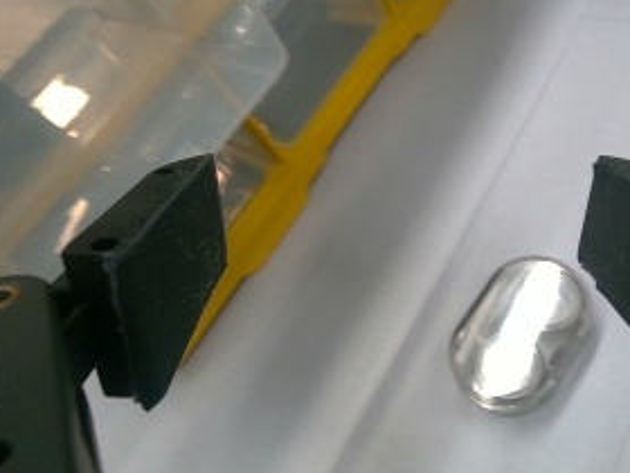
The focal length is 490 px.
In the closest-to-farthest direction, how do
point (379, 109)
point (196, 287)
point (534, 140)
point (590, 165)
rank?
point (196, 287) < point (590, 165) < point (534, 140) < point (379, 109)

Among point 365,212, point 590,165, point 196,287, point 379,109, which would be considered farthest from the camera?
point 379,109

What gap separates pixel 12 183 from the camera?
193 mm

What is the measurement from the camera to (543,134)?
0.237m

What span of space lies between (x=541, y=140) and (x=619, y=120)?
0.037 m

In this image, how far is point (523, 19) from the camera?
28.4 centimetres

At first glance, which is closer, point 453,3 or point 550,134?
point 550,134

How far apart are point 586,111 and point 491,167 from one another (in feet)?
0.181

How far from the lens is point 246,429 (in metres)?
0.236

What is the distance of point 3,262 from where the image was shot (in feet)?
0.633

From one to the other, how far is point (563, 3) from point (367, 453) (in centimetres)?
27.3

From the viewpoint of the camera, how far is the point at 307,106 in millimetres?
281

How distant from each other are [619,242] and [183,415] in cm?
22.8

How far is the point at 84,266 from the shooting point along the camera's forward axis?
7.5cm

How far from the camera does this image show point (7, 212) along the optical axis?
193 millimetres

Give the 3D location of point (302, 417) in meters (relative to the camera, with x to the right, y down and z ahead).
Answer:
(-0.005, 0.082, 0.224)

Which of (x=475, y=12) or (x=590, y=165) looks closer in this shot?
(x=590, y=165)

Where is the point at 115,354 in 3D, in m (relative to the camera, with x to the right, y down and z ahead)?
(-0.030, 0.018, 0.080)

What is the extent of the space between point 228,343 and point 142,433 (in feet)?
0.204

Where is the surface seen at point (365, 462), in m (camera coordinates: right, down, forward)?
(0.021, 0.093, 0.201)

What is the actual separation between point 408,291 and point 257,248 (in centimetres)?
9.0

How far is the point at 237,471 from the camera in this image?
8.94 inches

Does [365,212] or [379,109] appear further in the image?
[379,109]
